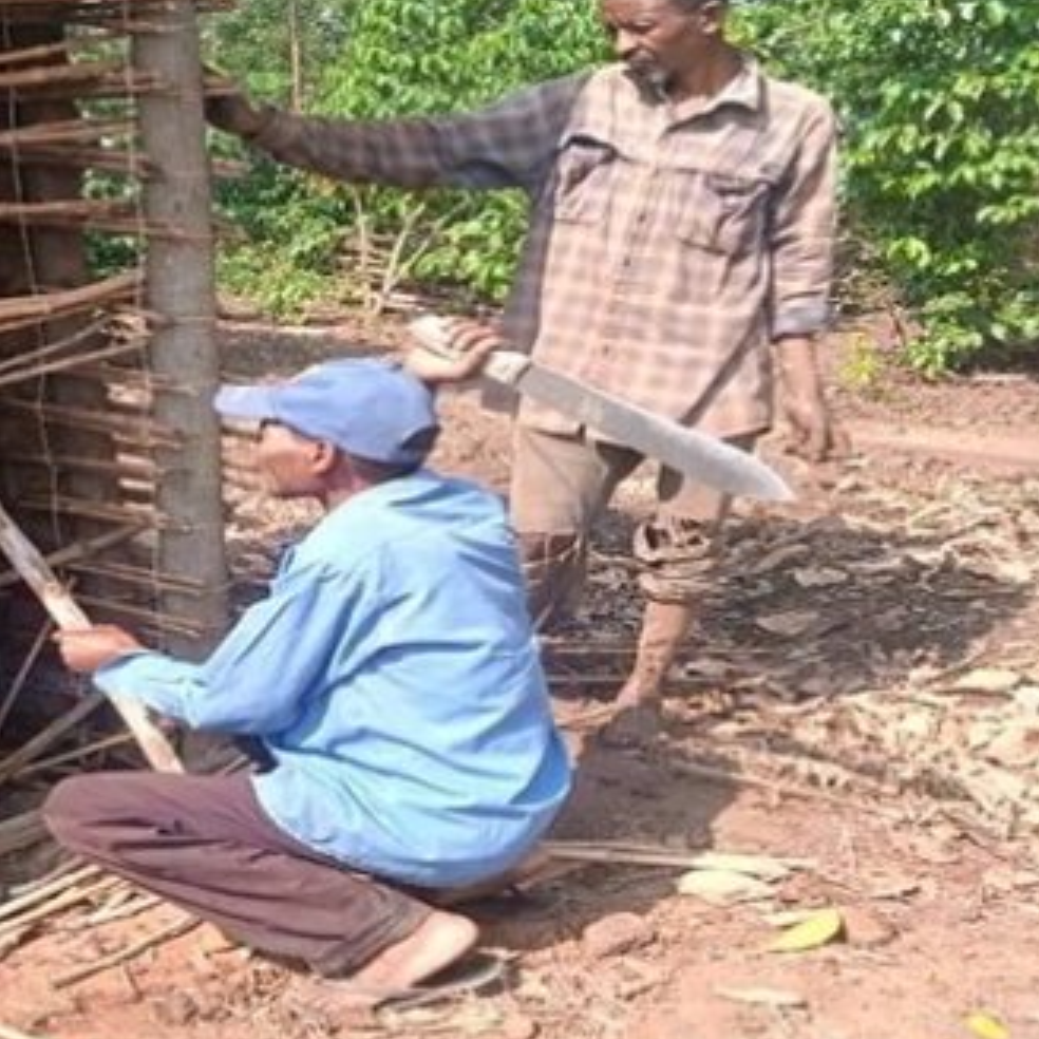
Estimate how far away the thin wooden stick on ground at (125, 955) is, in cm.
401.2
